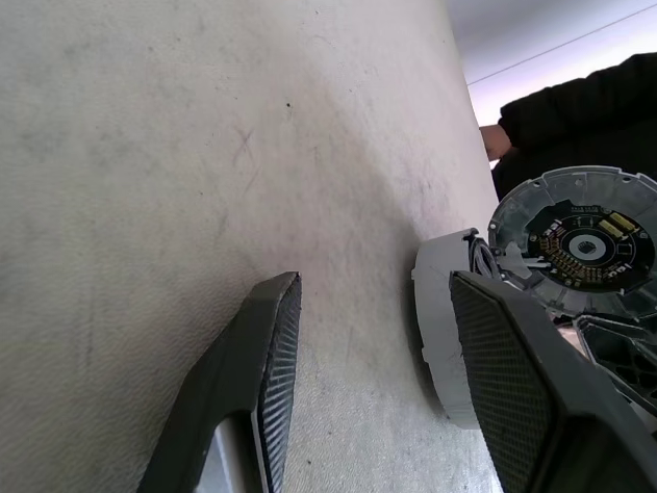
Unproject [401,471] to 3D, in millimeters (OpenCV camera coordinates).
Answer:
(26, 80, 142)

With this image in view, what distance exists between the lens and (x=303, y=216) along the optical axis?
0.434ft

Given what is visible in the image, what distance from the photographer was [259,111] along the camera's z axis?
0.416 feet

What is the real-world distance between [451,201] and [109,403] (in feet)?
0.979

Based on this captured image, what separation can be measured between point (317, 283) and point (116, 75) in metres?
0.076

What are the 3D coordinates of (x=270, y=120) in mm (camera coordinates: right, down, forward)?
(-18, -40, 130)

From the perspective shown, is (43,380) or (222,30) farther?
(222,30)

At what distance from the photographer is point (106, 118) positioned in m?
0.081

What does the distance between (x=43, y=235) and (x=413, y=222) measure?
0.607 feet

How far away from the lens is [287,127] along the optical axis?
139mm

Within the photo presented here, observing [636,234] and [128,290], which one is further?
[636,234]

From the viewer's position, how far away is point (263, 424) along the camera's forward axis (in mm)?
64

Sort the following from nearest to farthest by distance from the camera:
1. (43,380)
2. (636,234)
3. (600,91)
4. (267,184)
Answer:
1. (43,380)
2. (267,184)
3. (636,234)
4. (600,91)

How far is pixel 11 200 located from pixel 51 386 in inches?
1.17

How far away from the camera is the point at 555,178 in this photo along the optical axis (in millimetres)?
180

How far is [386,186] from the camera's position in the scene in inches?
8.11

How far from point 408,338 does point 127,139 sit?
13.8cm

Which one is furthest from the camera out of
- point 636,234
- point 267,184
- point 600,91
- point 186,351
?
point 600,91

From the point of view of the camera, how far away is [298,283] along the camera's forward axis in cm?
10.7

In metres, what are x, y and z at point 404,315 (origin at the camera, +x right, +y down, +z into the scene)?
(0.034, 0.031, 0.182)

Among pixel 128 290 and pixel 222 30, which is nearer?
pixel 128 290

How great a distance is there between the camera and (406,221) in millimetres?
216
